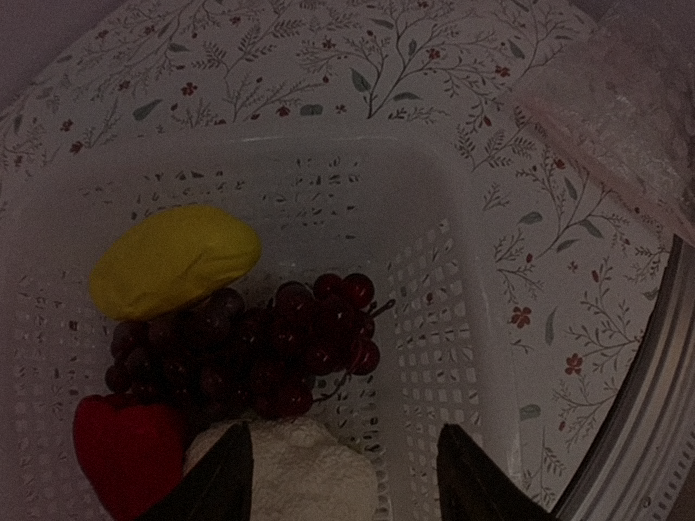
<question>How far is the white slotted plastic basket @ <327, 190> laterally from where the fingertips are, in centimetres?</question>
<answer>Just about 1 cm to the left.</answer>
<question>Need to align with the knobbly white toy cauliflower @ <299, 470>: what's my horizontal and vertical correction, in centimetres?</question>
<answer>I'd say 2 cm to the left and 8 cm down.</answer>
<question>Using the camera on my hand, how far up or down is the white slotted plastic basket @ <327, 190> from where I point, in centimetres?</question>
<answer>Looks like 3 cm up.</answer>
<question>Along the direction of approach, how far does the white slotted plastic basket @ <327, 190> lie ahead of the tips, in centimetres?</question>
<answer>About 13 cm along the axis.</answer>
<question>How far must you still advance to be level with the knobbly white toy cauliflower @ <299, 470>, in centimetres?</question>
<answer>That'd be 4 cm.</answer>
